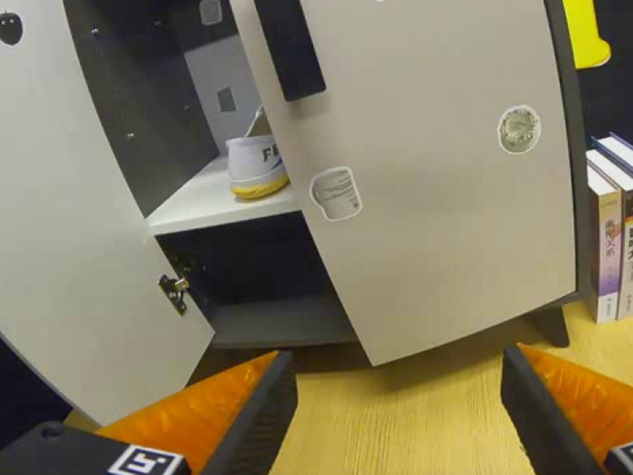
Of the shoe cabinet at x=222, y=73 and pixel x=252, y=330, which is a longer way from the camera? The shoe cabinet at x=222, y=73
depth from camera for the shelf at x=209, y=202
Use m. 0.508 m
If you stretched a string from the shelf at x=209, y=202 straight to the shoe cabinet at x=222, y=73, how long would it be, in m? 0.292 m
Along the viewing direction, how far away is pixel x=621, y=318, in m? 0.490 m
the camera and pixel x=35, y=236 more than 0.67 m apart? Nope
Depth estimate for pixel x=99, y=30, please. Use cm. 44.6 cm
